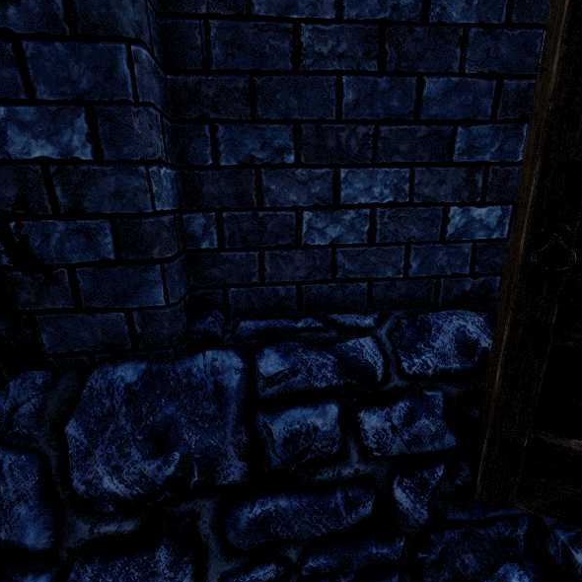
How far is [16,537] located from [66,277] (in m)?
0.91

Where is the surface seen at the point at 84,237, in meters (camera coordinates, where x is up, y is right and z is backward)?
(0.20, -0.78, -1.22)

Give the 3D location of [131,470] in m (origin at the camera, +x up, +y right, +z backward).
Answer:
(-0.64, -0.57, -1.13)

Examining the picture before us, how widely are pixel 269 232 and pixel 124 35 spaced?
86 cm

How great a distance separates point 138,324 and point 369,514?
1.22 m

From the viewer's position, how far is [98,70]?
1.08m

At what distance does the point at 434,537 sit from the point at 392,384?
66cm

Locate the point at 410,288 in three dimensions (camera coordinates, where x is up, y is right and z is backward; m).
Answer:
(0.01, 0.65, -1.69)

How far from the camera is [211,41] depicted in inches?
52.2

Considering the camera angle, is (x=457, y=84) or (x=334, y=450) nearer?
(x=334, y=450)

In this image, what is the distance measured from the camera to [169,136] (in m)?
1.35

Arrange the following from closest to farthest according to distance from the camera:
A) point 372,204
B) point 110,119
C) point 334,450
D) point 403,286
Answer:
1. point 110,119
2. point 334,450
3. point 372,204
4. point 403,286

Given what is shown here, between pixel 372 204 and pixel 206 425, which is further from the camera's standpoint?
pixel 372 204

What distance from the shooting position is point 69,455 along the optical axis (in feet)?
3.77

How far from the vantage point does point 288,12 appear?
4.32 ft

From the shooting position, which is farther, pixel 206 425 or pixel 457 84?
pixel 457 84

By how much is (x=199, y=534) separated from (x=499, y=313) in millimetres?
1391

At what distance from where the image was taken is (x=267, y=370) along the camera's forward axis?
4.41 ft

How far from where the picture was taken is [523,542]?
4.49 feet

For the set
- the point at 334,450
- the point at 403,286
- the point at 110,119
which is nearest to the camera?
the point at 110,119

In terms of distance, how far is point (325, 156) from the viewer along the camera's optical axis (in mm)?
1478

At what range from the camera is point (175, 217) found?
4.50ft

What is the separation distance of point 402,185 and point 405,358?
0.83 m
